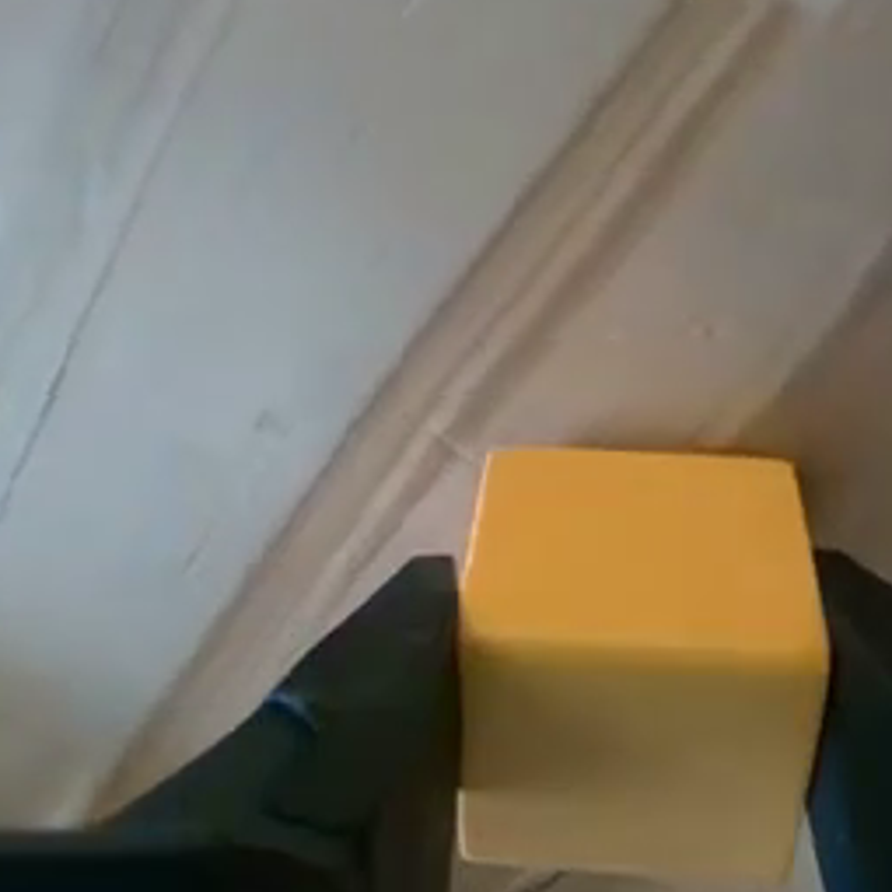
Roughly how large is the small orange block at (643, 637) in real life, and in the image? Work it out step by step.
Real size ≈ 3.6 cm
Endpoints: (633, 871), (652, 455)
Size in pixels = √((652 - 633)² + (871 - 455)²) = 416 px
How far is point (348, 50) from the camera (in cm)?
9.1
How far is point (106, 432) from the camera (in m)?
0.114
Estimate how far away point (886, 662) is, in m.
0.082
